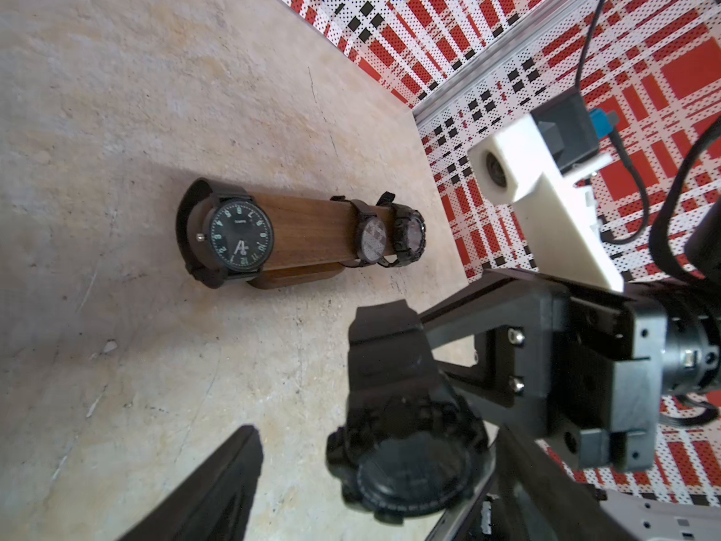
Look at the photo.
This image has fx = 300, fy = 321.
Query: To move the view from the chunky black watch at 370,233 over to the black-strapped watch at 226,239, should the camera pan left or right?
Result: left
Query: If the camera faces along -z, as in OpenGL, which would have the larger z coordinate, the chunky black watch at 370,233 or the black-strapped watch at 226,239?
Result: the black-strapped watch
Query: If a gripper meant to grasp the leftmost of the chunky black watch at 370,233 or the black-strapped watch at 226,239 in the image slipped onto the other one, which did it end up grasping?
Result: the chunky black watch
